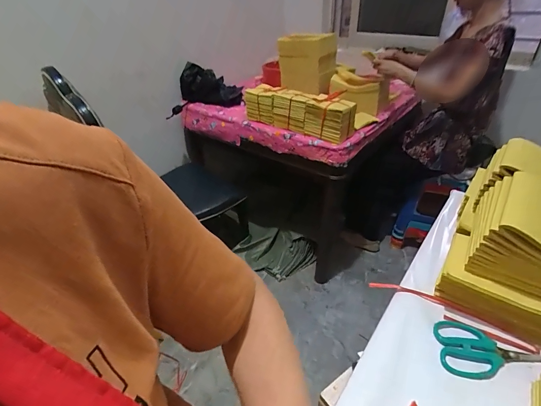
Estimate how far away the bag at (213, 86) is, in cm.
165.7
